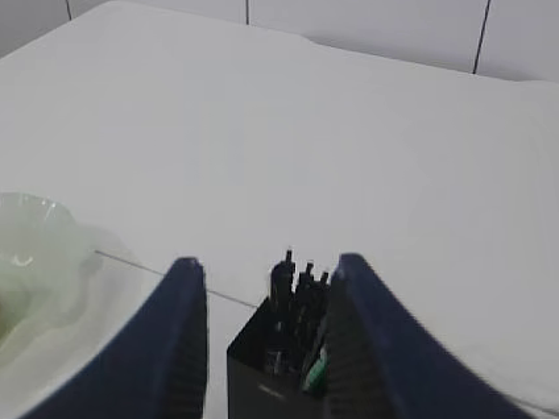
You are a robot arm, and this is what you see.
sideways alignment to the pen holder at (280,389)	Right 1.4 cm.
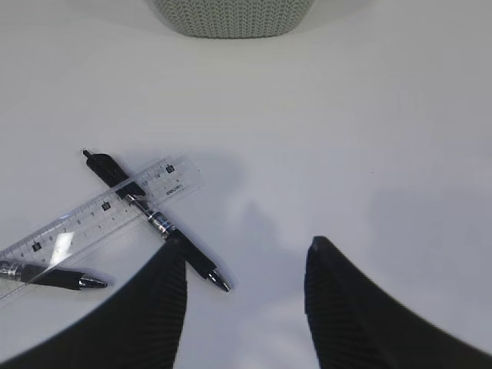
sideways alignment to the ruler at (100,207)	Left 9.6 cm.
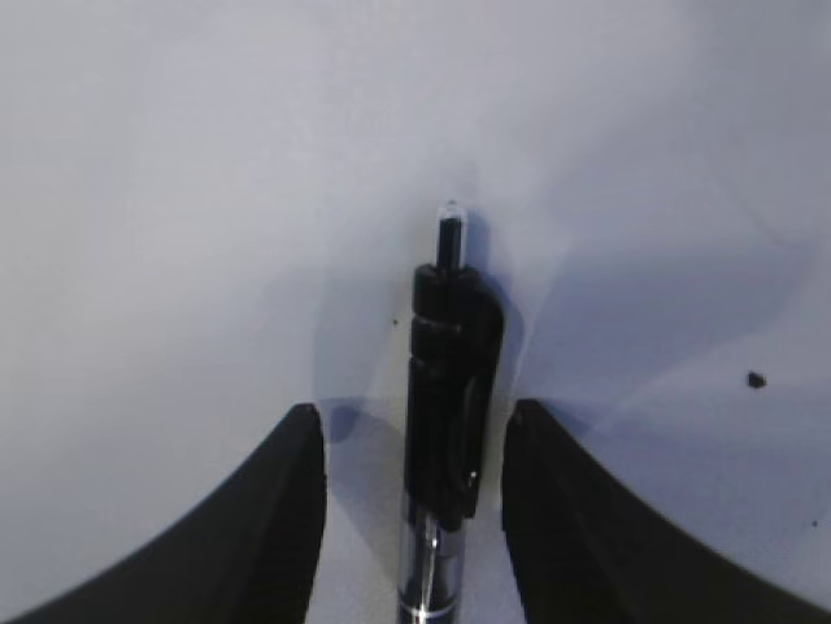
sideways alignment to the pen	Right 0.5 cm.
